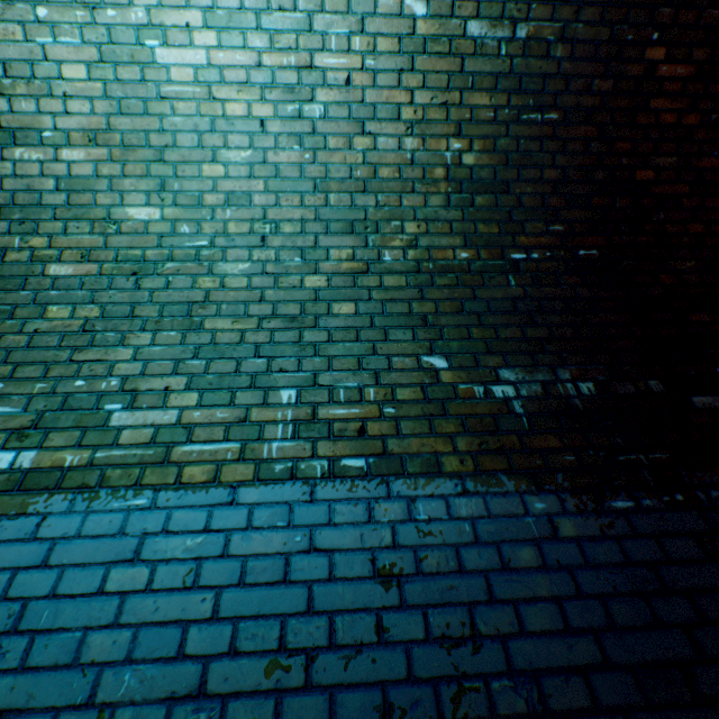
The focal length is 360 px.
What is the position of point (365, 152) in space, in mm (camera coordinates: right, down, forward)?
(39, -1322, 2293)

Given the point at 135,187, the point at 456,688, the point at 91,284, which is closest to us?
the point at 456,688

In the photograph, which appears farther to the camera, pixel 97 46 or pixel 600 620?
pixel 97 46

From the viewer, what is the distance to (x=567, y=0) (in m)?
2.19

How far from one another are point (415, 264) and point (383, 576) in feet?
5.45

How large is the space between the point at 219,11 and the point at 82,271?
1709 millimetres

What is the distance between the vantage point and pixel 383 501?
145 cm

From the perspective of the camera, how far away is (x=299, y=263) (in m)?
2.16

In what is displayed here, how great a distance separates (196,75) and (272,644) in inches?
115

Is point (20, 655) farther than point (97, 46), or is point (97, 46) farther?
point (97, 46)

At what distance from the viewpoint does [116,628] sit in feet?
3.78

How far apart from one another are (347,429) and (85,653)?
3.68 ft

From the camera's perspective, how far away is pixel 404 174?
2307mm

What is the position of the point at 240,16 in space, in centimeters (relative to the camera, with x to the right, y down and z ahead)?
(-70, -202, 211)

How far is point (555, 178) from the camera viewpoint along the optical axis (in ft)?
7.77

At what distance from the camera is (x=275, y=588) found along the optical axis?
1239mm

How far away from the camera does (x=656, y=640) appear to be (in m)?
1.17

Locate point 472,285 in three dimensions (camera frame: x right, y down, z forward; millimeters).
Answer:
(682, -445, 2172)

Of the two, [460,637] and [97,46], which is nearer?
[460,637]

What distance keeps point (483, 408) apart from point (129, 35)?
2.92 metres

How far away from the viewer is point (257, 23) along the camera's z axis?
213 cm

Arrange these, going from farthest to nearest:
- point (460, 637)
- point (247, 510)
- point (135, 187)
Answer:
point (135, 187) → point (247, 510) → point (460, 637)

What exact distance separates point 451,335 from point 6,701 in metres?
2.13
